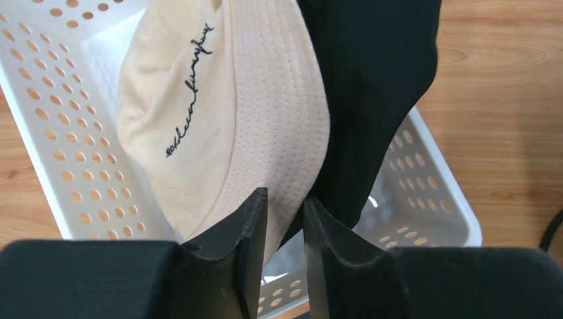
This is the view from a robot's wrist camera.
which object is closer to the fingertips, the black hat at (x=372, y=87) or the white lattice basket at (x=79, y=179)? pick one please.
a. the white lattice basket
b. the black hat
Answer: b
From the camera's view, is my hand to the right of the beige hat at (x=219, y=106)?
a. Yes
b. No
Answer: a
Which way, up or down in the image, would the white lattice basket at (x=79, y=179) have to slide to end up at the beige hat at (x=219, y=106)?
a. up
b. down
Answer: a
